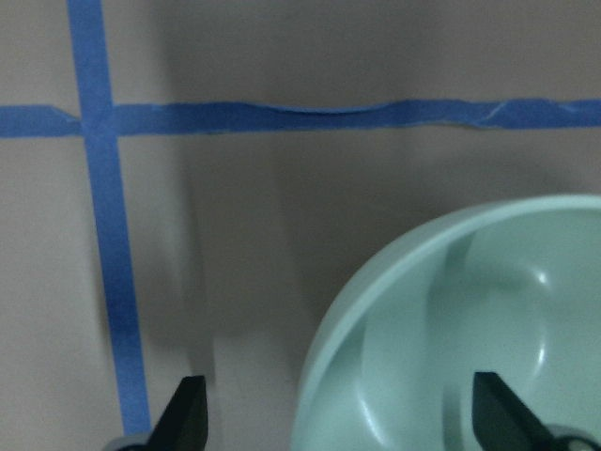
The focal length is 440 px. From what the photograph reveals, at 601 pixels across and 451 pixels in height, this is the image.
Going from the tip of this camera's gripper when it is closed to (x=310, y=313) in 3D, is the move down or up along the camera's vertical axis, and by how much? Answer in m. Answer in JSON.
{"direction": "up", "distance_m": 0.025}

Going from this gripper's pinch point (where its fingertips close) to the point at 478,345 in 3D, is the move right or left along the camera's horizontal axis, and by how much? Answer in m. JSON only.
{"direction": "right", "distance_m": 0.054}

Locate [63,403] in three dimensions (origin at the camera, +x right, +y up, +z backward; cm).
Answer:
(-8.7, -6.4, -15.8)

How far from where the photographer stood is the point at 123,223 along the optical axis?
14.7 cm

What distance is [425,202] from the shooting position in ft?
0.52

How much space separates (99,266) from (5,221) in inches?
1.27

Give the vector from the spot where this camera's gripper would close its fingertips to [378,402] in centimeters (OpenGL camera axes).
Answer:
(1.6, -0.8, -0.2)

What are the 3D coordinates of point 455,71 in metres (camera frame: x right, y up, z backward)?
(0.053, 0.053, -0.150)

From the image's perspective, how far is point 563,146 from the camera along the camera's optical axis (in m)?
0.16

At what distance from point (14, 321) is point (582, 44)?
8.70 inches

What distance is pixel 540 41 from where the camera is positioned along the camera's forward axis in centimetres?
15.1

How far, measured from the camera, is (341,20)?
0.465 ft

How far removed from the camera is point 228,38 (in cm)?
13.9

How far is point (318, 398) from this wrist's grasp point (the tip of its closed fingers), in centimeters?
1.1

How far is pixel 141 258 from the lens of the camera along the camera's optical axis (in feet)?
0.49

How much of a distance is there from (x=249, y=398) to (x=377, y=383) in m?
0.05

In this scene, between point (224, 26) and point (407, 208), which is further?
point (407, 208)

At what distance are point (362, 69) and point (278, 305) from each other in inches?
3.46

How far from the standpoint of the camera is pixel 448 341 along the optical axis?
162mm

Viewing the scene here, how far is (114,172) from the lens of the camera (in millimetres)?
143

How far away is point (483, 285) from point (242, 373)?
95mm

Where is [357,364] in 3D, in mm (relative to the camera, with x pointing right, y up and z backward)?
(20, -50, -158)

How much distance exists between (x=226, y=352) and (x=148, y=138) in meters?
0.08

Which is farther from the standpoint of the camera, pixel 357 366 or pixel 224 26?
pixel 357 366
